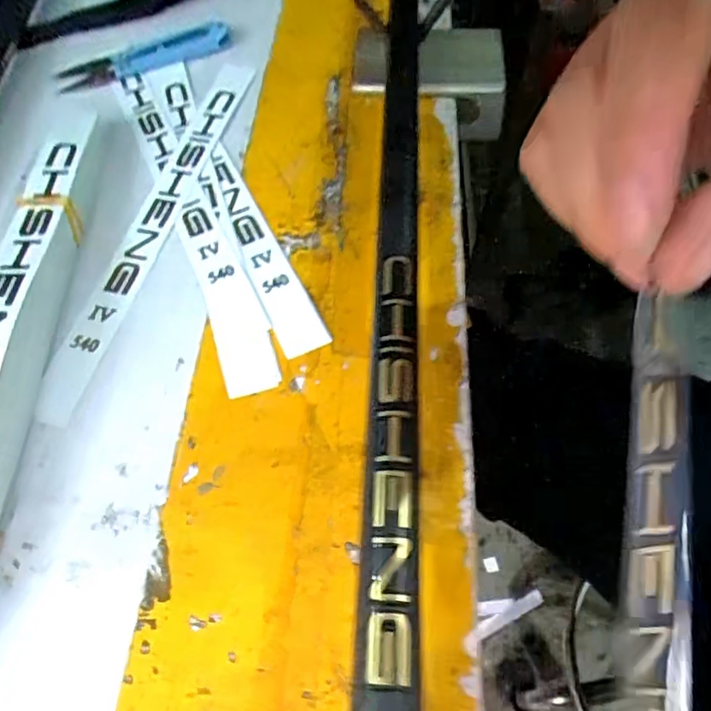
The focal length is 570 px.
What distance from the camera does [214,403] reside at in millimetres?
227

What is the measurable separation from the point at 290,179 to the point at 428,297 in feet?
0.318

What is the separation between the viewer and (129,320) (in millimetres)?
247

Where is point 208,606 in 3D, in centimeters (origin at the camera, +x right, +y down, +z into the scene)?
(-4.9, 8.4, 19.1)

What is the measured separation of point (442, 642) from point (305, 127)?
9.84 inches

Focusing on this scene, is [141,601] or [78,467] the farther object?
[78,467]

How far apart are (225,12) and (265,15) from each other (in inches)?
0.97

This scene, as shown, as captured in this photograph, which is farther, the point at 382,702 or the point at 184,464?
the point at 184,464

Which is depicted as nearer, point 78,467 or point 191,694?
point 191,694

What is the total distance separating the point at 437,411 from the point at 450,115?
0.566 ft

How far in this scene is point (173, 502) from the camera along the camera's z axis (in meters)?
0.209

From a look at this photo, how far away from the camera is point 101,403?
0.228 metres

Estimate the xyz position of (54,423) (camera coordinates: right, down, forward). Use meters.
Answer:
(-0.117, 0.026, 0.223)

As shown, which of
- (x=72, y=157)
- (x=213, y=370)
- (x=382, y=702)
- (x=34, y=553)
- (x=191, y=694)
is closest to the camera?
(x=382, y=702)

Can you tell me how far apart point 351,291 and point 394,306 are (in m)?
0.047

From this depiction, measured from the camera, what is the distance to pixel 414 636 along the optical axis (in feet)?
0.504

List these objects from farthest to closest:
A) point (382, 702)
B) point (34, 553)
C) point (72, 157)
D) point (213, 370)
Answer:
point (72, 157) > point (213, 370) > point (34, 553) > point (382, 702)

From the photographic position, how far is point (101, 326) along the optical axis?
0.248m

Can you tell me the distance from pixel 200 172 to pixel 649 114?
0.230 meters

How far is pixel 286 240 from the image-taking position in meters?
0.267

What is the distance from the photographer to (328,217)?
273 millimetres

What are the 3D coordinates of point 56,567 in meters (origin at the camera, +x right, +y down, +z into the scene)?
(-0.104, 0.074, 0.199)

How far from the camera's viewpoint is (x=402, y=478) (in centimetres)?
17.3
